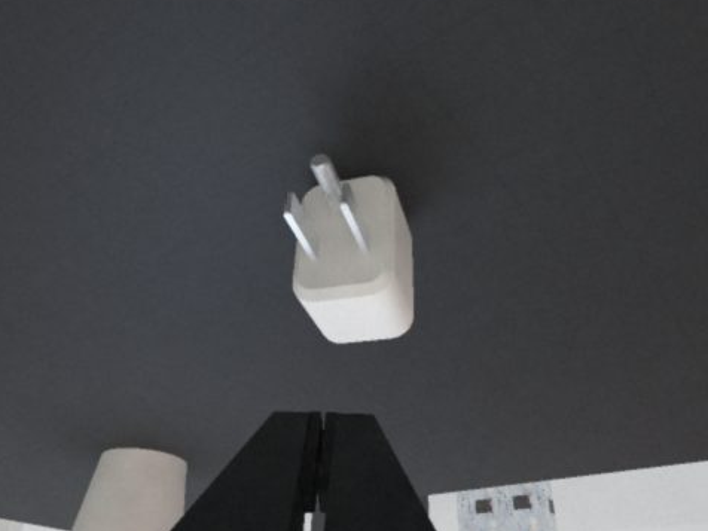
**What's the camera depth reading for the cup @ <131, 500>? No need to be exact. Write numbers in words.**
Thirty-five centimetres.

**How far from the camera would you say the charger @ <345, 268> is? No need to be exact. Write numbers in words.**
Fourteen centimetres.

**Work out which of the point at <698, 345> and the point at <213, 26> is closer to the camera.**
The point at <213, 26>.

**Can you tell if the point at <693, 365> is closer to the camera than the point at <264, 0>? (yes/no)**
No.

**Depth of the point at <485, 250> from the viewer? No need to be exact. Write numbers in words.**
Eighteen centimetres.

